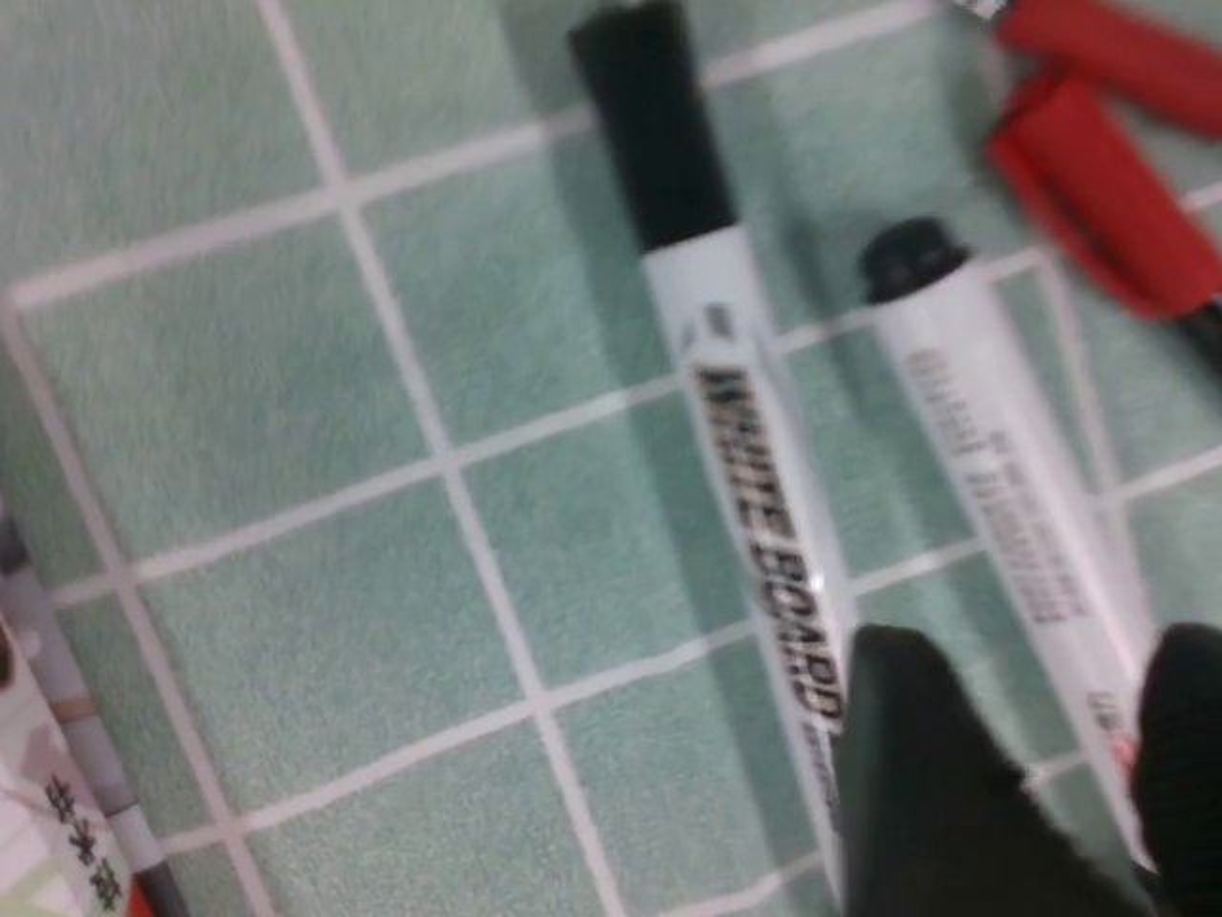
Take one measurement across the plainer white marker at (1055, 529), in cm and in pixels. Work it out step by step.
Actual span: about 1.5 cm
Endpoints: (992, 560), (1090, 513)
Span in the image = sqrt((1090 - 992)^2 + (560 - 513)^2) = 109 px
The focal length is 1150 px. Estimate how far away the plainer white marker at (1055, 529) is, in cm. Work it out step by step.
Depth = focal length * actual span / span in the image = 1150 * 1.5 / 109 = 15.8 cm
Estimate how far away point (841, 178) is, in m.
0.171
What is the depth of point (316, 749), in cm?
17.0
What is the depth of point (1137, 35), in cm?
16.3
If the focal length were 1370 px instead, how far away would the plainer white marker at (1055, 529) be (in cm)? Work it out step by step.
Depth = focal length * actual span / span in the image = 1370 * 1.5 / 109 = 18.9 cm
